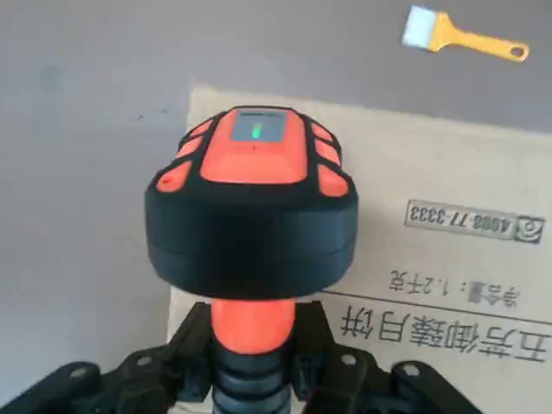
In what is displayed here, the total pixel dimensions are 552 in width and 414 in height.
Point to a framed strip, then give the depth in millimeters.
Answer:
(473, 221), 180 millimeters

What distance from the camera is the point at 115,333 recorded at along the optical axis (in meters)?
0.456

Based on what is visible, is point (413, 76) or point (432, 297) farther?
point (413, 76)

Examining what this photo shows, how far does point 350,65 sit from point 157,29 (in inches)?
9.28

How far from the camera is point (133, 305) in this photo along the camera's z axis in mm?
449

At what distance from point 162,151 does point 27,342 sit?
1.081ft

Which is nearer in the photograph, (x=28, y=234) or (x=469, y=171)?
(x=469, y=171)

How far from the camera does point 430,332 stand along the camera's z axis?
18.7 centimetres

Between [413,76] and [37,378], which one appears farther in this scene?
[37,378]

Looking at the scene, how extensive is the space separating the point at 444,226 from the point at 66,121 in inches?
17.61

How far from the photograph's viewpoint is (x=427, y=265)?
18.4 centimetres

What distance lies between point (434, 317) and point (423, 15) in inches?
14.18

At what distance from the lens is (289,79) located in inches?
16.00

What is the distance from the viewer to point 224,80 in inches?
16.16

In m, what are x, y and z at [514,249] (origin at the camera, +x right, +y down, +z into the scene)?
(0.131, 0.023, 0.181)

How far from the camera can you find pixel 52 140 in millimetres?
430

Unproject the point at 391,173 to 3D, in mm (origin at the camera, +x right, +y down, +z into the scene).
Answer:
(62, -18, 180)

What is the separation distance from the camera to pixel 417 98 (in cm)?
40.2

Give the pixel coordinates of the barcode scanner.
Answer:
(252, 207)
